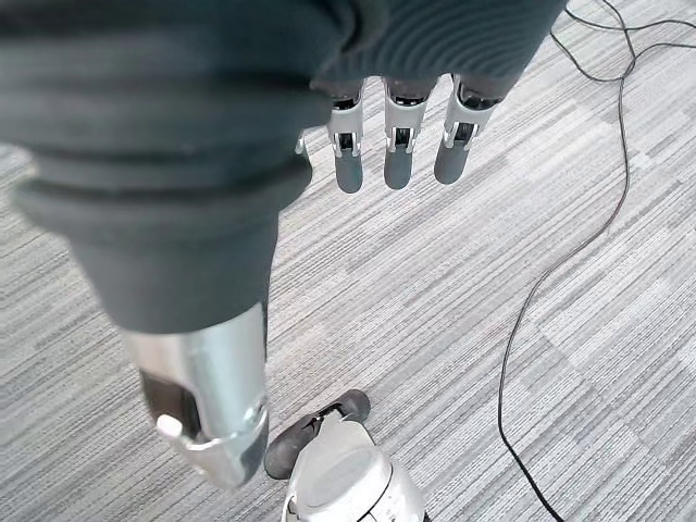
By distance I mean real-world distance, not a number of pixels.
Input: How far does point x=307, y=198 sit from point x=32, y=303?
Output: 521 millimeters.
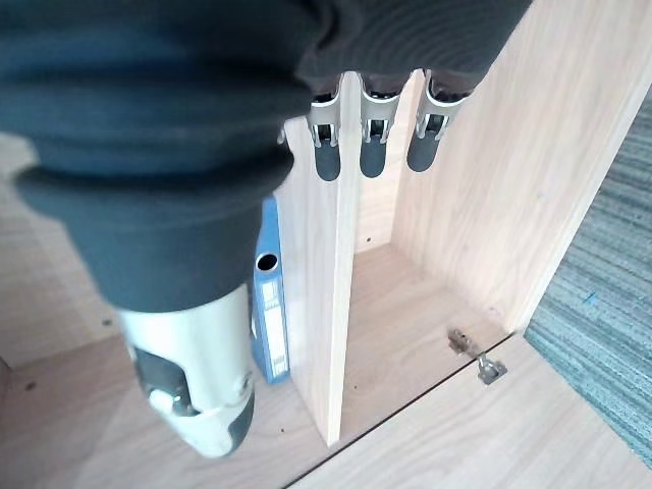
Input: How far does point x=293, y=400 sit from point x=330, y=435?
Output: 70 millimeters.
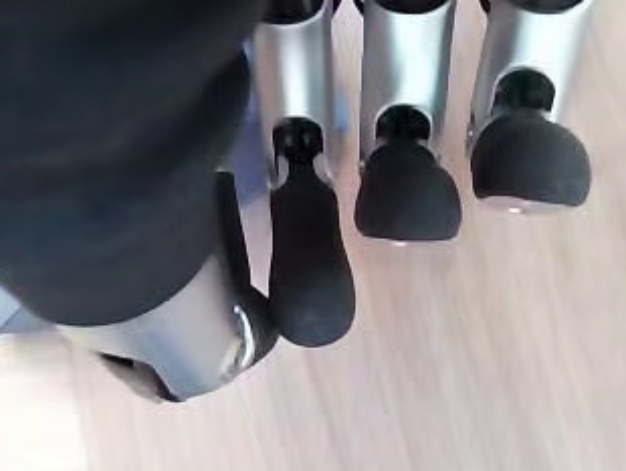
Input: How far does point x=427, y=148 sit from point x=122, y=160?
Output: 90 millimeters.
